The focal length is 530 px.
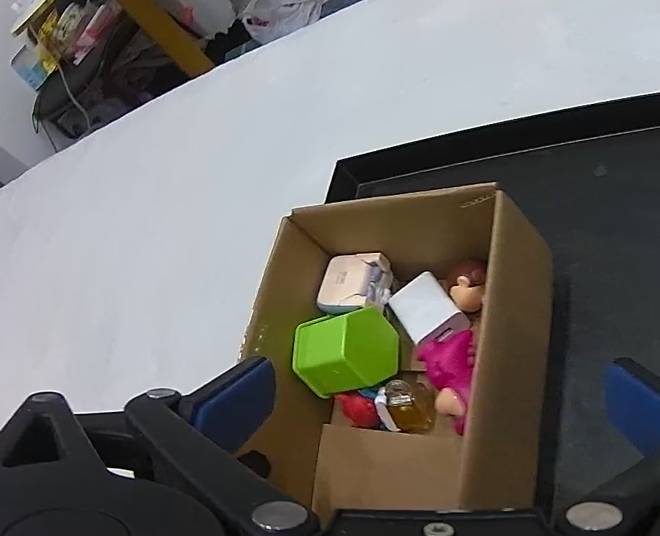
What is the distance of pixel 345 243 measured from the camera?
0.355m

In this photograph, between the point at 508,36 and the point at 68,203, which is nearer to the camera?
the point at 508,36

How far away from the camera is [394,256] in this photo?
0.349 metres

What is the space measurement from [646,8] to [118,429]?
492mm

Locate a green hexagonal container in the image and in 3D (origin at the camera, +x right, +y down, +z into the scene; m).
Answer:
(345, 352), at (0.008, 0.047, 0.298)

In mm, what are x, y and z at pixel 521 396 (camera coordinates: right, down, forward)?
(91, 64, 245)

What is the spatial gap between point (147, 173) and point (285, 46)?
255 millimetres

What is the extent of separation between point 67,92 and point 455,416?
1528 millimetres

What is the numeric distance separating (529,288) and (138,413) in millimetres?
223

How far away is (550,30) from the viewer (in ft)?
1.385

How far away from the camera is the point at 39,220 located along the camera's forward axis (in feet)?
2.994

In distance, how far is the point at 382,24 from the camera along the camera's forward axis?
0.564 meters

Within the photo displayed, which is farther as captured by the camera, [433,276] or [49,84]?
[49,84]

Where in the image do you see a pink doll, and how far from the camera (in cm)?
[453, 367], 29.3 cm

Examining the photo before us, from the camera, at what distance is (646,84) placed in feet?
1.121

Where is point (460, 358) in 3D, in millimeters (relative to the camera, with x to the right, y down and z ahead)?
(73, 52, 296)

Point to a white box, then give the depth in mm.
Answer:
[427, 309], 326 mm

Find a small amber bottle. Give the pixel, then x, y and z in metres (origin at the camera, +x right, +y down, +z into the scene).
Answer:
(409, 406), at (0.045, 0.081, 0.303)

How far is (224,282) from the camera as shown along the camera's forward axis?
19.71 inches

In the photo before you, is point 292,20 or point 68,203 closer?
point 68,203

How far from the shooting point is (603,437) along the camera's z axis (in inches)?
10.37

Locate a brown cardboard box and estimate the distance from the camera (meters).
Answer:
(510, 335), 0.242 meters

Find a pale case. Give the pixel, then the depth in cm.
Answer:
(349, 279), 34.9 cm
